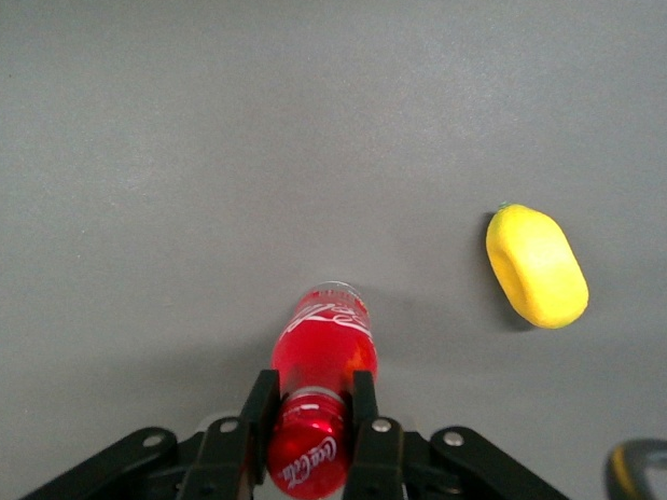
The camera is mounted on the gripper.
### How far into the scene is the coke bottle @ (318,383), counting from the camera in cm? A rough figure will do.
14 centimeters

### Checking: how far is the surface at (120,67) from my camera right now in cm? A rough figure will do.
30 centimeters

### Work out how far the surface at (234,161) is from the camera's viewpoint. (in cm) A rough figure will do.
30 centimeters

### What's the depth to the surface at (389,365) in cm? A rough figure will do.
31 centimeters

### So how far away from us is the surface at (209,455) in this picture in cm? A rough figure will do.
10 centimeters

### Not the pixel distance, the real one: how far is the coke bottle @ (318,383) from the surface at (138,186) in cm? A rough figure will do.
23 centimeters

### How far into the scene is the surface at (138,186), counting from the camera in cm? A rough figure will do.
30 centimeters

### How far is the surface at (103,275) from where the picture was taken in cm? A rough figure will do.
31 centimeters

